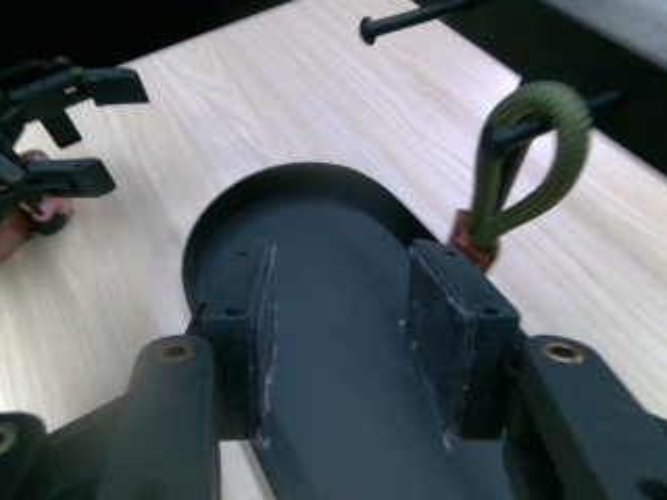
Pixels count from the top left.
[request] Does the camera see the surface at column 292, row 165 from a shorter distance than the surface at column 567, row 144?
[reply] no
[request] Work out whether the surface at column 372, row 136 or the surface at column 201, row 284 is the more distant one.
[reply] The surface at column 372, row 136 is further.
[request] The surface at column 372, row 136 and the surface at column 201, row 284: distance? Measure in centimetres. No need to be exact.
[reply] Around 19 cm, point to point.
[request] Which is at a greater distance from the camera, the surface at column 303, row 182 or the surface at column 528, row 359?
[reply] Looks like the surface at column 303, row 182.
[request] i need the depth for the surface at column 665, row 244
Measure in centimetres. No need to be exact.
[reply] Around 32 cm.
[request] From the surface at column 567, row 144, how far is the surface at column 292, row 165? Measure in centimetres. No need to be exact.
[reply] It's about 23 cm.
